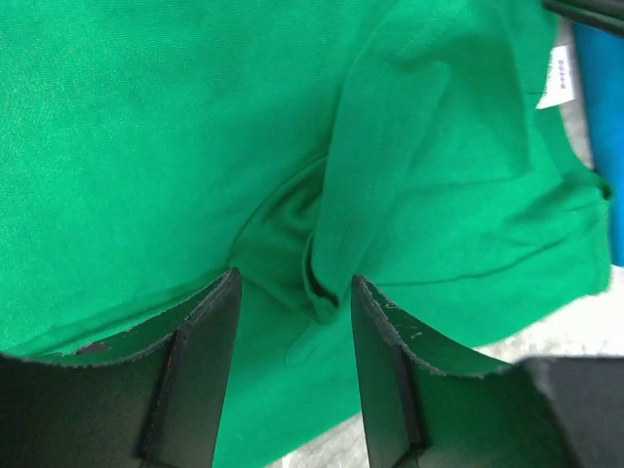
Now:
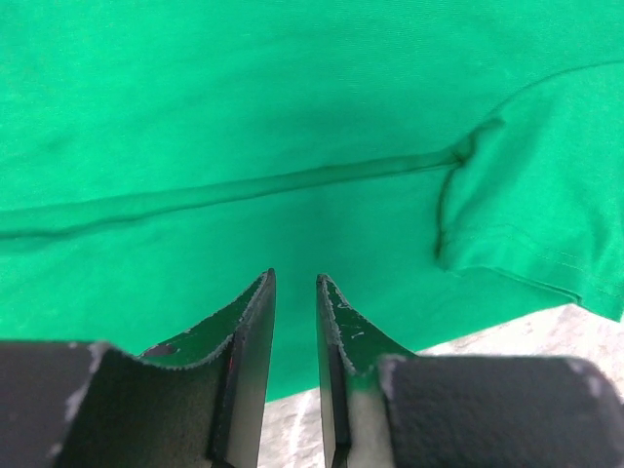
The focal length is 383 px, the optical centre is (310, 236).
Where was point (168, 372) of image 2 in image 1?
on the gripper
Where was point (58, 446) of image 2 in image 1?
on the gripper
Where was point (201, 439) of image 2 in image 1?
on the gripper
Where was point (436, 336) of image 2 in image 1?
[273, 451]
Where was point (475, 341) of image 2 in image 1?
[329, 438]
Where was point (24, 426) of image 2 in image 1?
on the gripper
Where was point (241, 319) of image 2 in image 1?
on the gripper
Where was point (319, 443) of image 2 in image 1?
out of view
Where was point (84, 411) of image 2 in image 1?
on the gripper
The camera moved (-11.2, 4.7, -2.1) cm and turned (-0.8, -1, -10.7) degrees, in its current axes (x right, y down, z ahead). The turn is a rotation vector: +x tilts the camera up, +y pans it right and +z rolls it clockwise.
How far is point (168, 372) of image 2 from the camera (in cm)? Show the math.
Match in image 1: it moves with the camera, so can't triangulate
Depth by eye ≈ 4.7 cm
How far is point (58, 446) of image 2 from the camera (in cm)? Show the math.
Match in image 1: it moves with the camera, so can't triangulate
Depth by eye ≈ 3.2 cm
